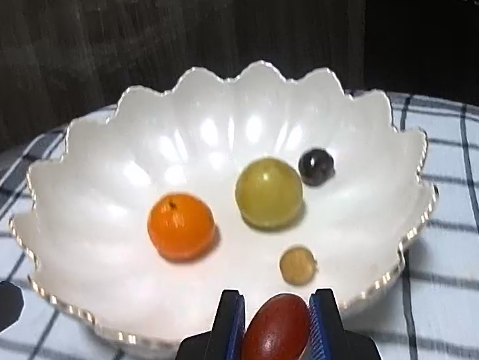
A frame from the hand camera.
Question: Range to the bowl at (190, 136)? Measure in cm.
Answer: 37 cm

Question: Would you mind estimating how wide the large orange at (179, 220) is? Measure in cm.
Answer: 5 cm

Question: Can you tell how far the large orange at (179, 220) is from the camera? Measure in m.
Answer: 0.26 m

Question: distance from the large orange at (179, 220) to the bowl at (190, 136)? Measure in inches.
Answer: 5 in

